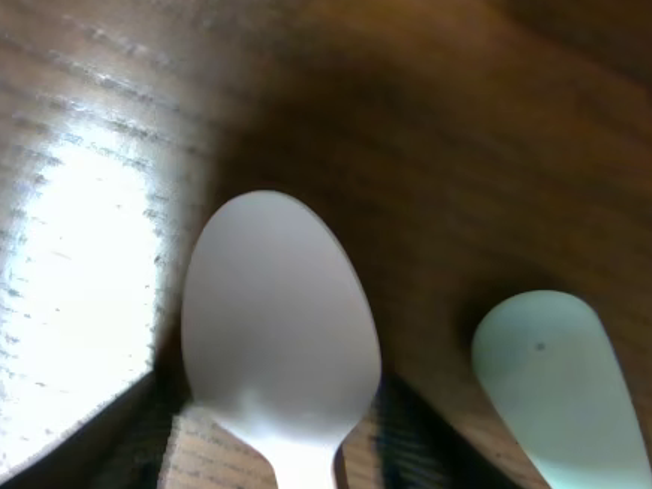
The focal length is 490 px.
viewer distance to pixel (x=240, y=91) (millimeters) ... 72
pixel (x=410, y=141) camera range (millimeters) ... 77
depth at pixel (x=613, y=272) (millimeters) ... 91
